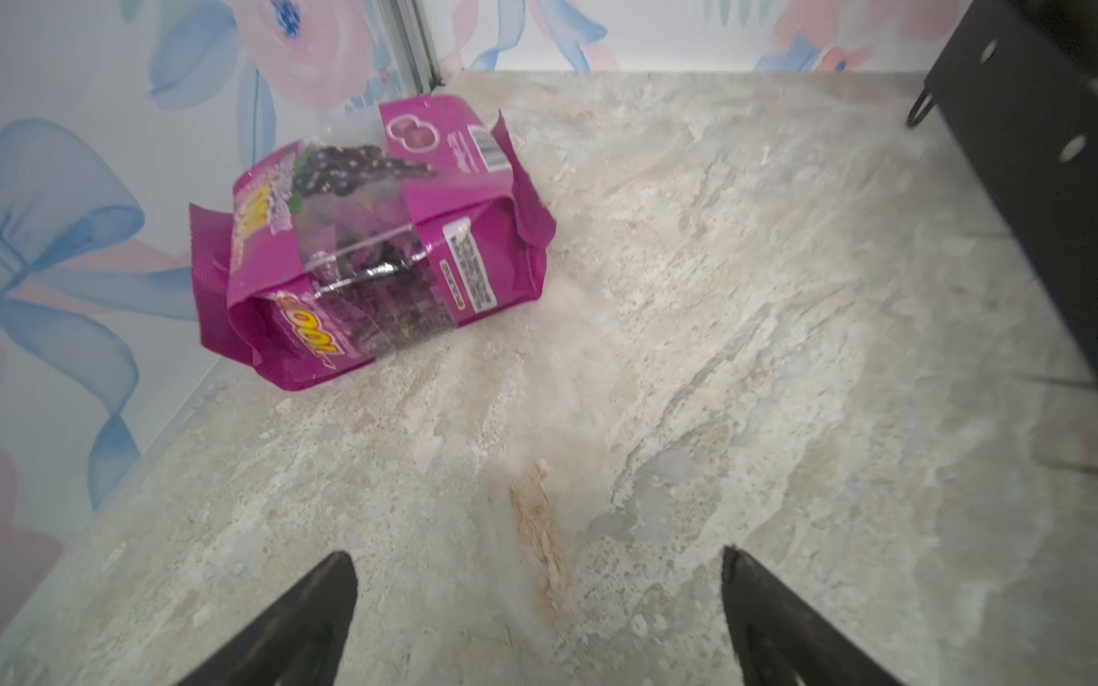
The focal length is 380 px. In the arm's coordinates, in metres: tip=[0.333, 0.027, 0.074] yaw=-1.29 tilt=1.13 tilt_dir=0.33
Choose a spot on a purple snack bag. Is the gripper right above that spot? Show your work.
Purple snack bag: at (369, 256)
Where the gripper would land: (559, 599)
Error right in the picture ~ -0.075 m
Error up in the picture ~ 0.115 m
Picture right, in the arm's axes = (cos(yaw), sin(yaw)) = (cos(-1.29), sin(-1.29)) = (0.277, -0.961)
Picture up, in the arm's axes = (-sin(yaw), cos(yaw)) = (0.961, 0.277)
Move = error right * picture right + error up * picture up = -0.075 * (0.277, -0.961) + 0.115 * (0.961, 0.277) = (0.090, 0.104) m
New position = tip + move = (0.333, 0.027) + (0.090, 0.104) = (0.423, 0.131) m
Distance to move = sqrt(0.090**2 + 0.104**2) = 0.138 m
Lined up (within 0.02 m)? 0.138 >= 0.02, so no
